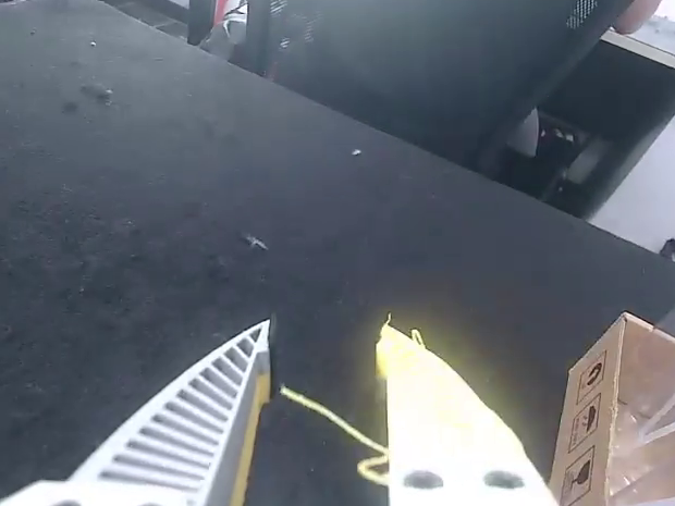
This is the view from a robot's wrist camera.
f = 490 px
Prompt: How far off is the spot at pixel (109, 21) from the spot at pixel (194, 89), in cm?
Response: 13.7 cm

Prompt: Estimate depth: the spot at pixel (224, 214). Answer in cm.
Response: 30.7 cm

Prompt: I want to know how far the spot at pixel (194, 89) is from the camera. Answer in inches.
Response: 16.2 in

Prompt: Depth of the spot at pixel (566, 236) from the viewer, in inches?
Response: 15.9 in

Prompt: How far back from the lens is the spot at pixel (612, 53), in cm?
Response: 106.8 cm

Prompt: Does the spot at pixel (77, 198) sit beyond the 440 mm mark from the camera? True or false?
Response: false

